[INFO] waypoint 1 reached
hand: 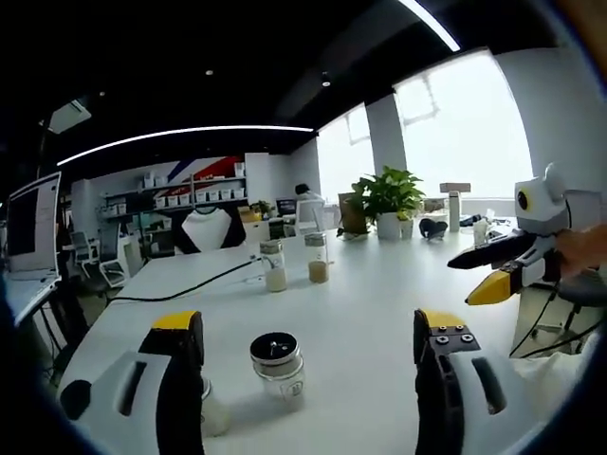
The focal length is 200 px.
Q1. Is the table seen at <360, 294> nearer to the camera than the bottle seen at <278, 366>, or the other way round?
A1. Looks like the bottle.

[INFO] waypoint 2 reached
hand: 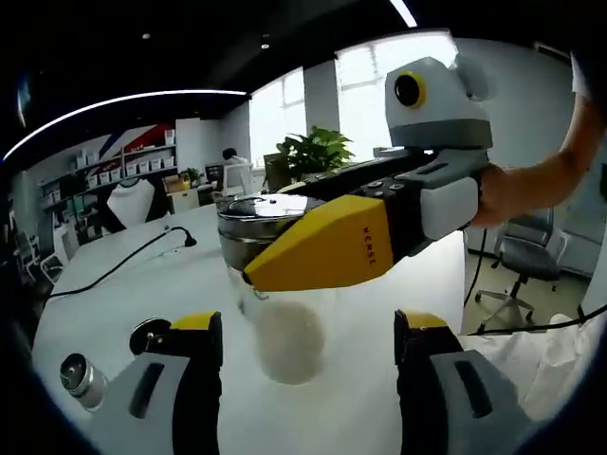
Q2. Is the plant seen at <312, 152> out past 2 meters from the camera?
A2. no

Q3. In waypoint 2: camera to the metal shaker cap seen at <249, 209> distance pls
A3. 0.08 meters from the camera.

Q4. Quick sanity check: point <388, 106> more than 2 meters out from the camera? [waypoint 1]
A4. yes

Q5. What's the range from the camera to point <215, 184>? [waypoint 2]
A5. 2.79 meters from the camera.

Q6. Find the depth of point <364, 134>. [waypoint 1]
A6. About 3.06 meters.

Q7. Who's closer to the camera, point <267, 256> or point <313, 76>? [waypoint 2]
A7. Point <267, 256>, it seems.

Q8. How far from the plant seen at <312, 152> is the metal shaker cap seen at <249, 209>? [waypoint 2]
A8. Somewhere around 0.84 meters.

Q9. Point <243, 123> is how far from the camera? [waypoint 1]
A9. Close to 3.66 meters.

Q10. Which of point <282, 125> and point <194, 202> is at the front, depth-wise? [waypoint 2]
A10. Point <194, 202>, it seems.

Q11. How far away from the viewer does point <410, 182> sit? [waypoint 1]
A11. About 0.88 meters.

